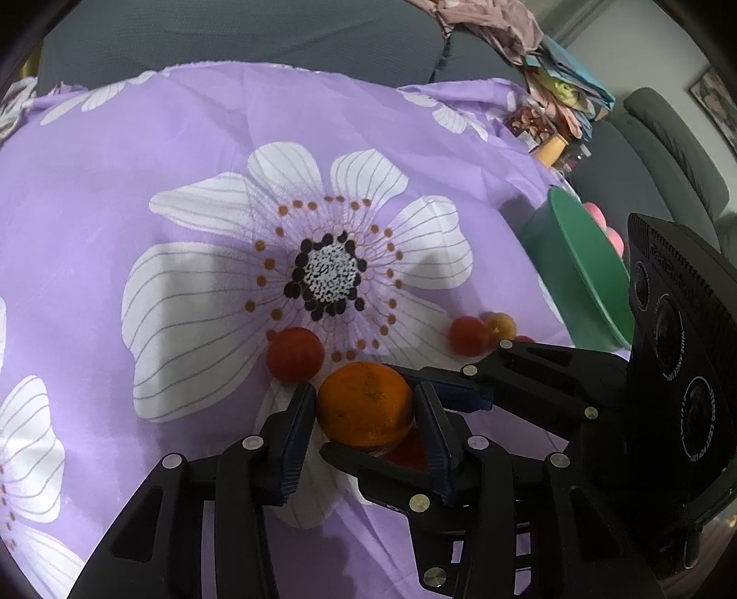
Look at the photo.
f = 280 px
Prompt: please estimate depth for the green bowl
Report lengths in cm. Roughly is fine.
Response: 18 centimetres, roughly.

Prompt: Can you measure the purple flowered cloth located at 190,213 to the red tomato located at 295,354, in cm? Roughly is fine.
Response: approx 9 centimetres

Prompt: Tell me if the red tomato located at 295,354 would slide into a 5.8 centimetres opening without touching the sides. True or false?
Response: True.

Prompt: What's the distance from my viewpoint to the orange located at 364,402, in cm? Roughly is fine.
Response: 10 centimetres.

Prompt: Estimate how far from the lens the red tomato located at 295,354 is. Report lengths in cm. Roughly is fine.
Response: 13 centimetres or so.

